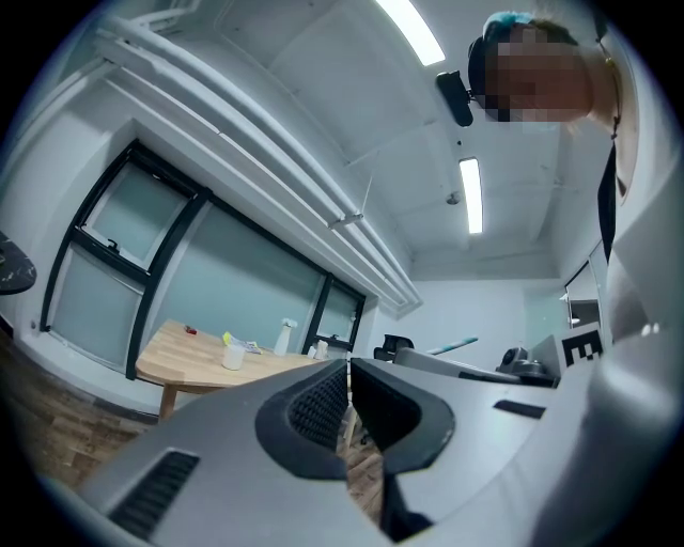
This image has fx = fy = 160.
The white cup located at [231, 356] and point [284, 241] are 133 centimetres apart.
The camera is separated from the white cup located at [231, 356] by 54 centimetres.
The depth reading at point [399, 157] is 181 centimetres.
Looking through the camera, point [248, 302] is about 141 centimetres away.
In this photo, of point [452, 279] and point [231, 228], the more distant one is point [452, 279].
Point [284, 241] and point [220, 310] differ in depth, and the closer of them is point [220, 310].
